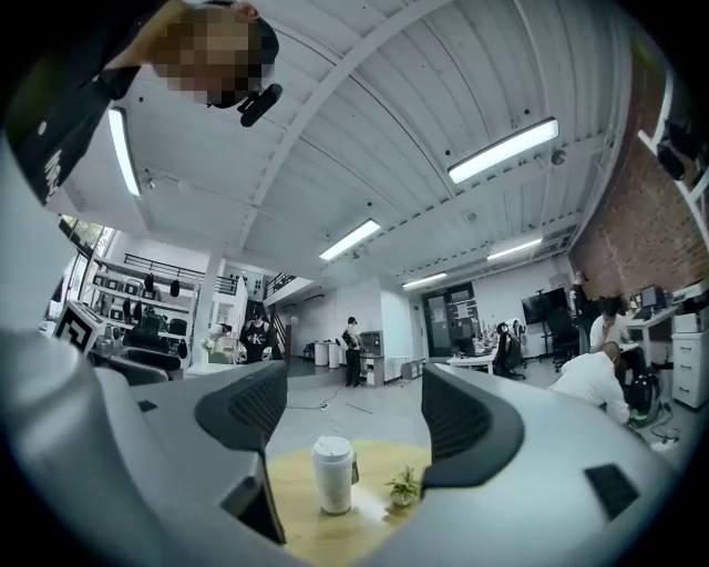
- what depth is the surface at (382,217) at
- Around 2520 millimeters.
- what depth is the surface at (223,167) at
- Around 1466 millimeters.
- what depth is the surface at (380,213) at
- Around 2424 millimeters.
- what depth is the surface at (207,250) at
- Around 2711 millimeters.
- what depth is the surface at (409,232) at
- Around 2619 millimeters.
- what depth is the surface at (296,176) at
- Around 1761 millimeters.
